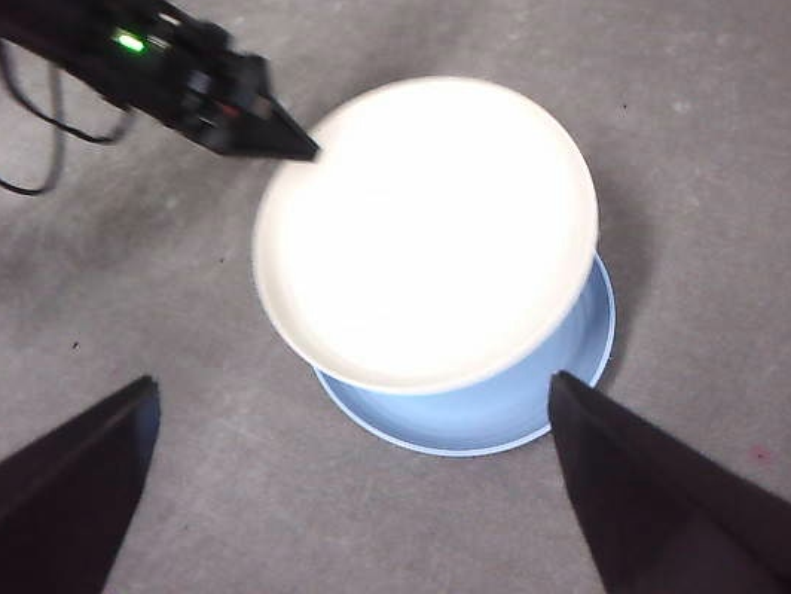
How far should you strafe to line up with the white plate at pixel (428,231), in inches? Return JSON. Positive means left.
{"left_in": -1.8}
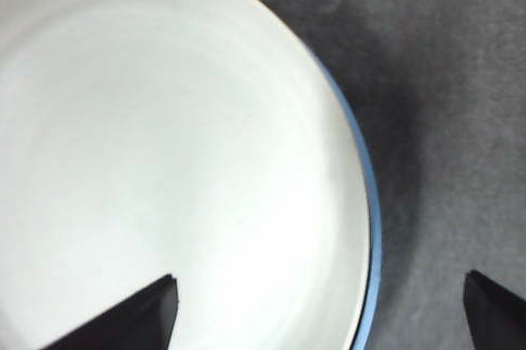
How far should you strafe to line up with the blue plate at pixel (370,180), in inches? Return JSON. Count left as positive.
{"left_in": -0.6}
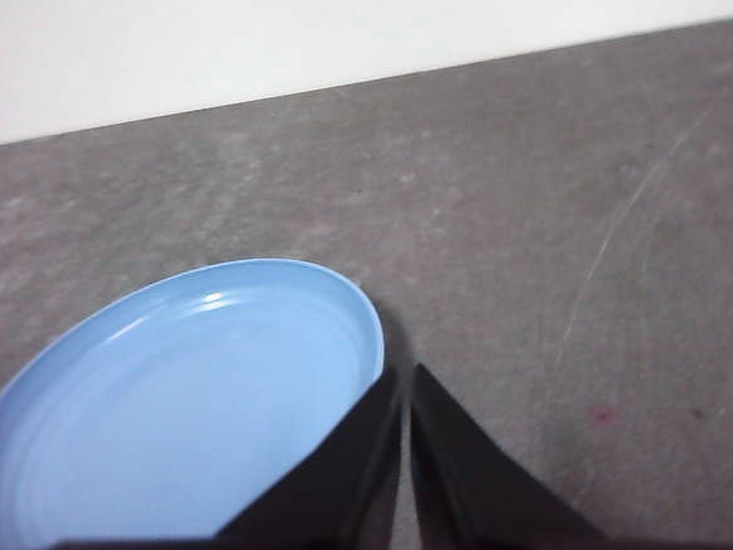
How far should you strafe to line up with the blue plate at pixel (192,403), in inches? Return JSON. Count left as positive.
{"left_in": 4.2}
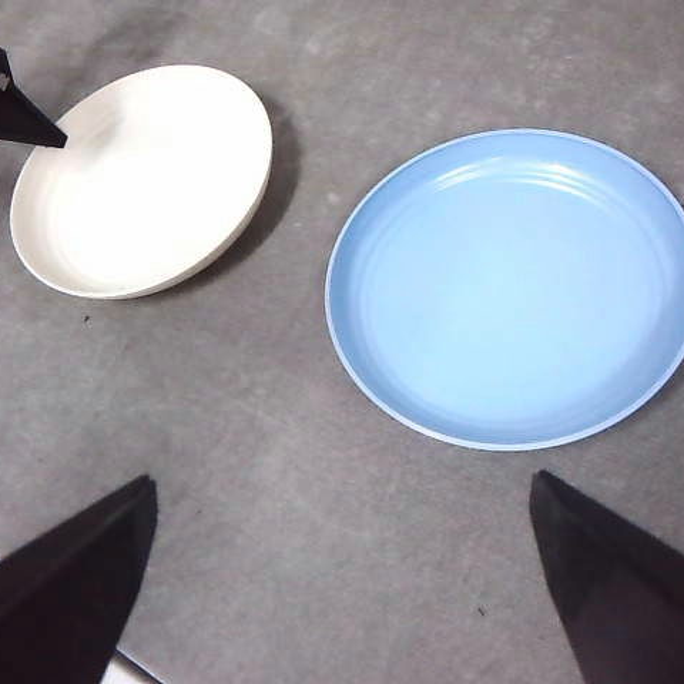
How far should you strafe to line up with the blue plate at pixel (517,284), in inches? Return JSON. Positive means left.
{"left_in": -4.0}
